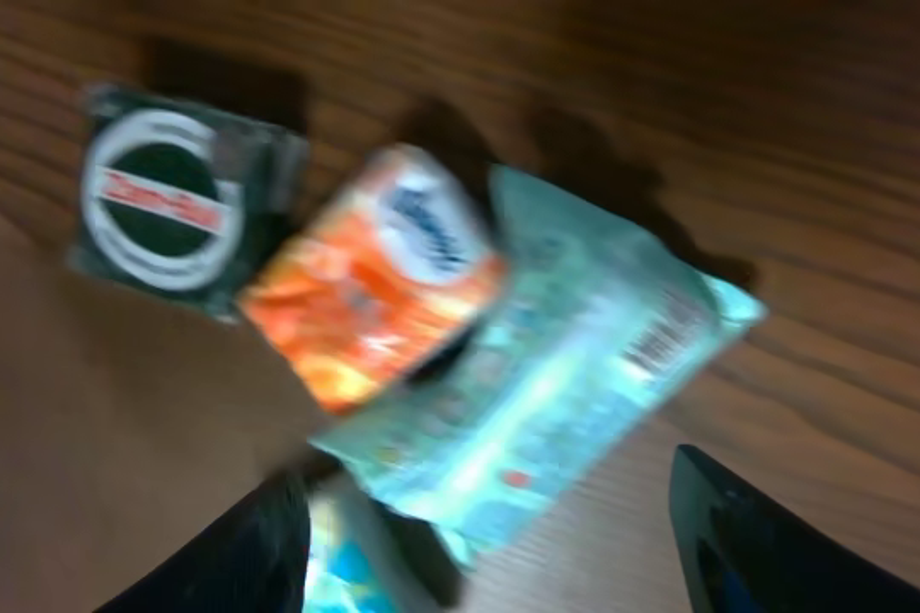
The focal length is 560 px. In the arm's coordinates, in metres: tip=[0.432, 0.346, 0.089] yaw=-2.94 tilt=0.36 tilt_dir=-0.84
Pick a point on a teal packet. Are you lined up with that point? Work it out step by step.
Teal packet: pixel (547, 392)
Spot straight below the gripper: (510, 410)
Error right in the picture ≈ 0.009 m
Error up in the picture ≈ 0.005 m
Picture right, in the arm's axes = (cos(yaw), sin(yaw)) = (cos(-2.94), sin(-2.94)) = (-0.980, -0.200)
Picture up, in the arm's axes = (-sin(yaw), cos(yaw)) = (0.200, -0.980)
Move = error right × picture right + error up × picture up = 0.009 × (-0.980, -0.200) + 0.005 × (0.200, -0.980) = (-0.008, -0.007) m
Goal = tip + move = (0.432, 0.346) + (-0.008, -0.007) = (0.424, 0.339) m
Distance to move = √((-0.008)² + (-0.007)²) = 0.011 m
Lined up (within 0.02 m)? 0.011 < 0.02, so yes
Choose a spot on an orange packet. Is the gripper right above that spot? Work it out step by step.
Orange packet: pixel (365, 280)
Spot straight below the gripper: (510, 410)
Error right in the picture ≈ -0.043 m
Error up in the picture ≈ 0.033 m
Picture right, in the arm's axes = (cos(yaw), sin(yaw)) = (cos(-2.94), sin(-2.94)) = (-0.980, -0.200)
Picture up, in the arm's axes = (-sin(yaw), cos(yaw)) = (0.200, -0.980)
Move = error right × picture right + error up × picture up = -0.043 × (-0.980, -0.200) + 0.033 × (0.200, -0.980) = (0.049, -0.024) m
Goal = tip + move = (0.432, 0.346) + (0.049, -0.024) = (0.481, 0.322) m
Distance to move = √(0.049² + (-0.024)²) = 0.055 m
Lined up (within 0.02 m)? 0.055 ≥ 0.02, so no
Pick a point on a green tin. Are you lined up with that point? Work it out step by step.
Green tin: pixel (179, 194)
Spot straight below the gripper: (510, 410)
Error right in the picture ≈ -0.105 m
Error up in the picture ≈ 0.058 m
Picture right, in the arm's axes = (cos(yaw), sin(yaw)) = (cos(-2.94), sin(-2.94)) = (-0.980, -0.200)
Picture up, in the arm's axes = (-sin(yaw), cos(yaw)) = (0.200, -0.980)
Move = error right × picture right + error up × picture up = -0.105 × (-0.980, -0.200) + 0.058 × (0.200, -0.980) = (0.114, -0.036) m
Goal = tip + move = (0.432, 0.346) + (0.114, -0.036) = (0.546, 0.310) m
Distance to move = √(0.114² + (-0.036)²) = 0.120 m
Lined up (within 0.02 m)? 0.120 ≥ 0.02, so no
